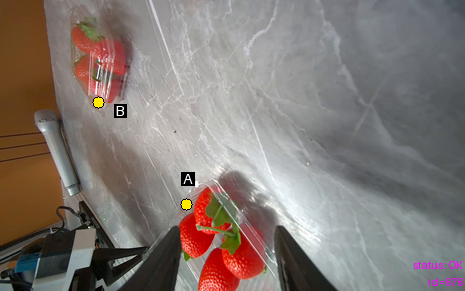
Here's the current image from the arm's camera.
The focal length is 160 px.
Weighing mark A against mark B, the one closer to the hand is mark A.
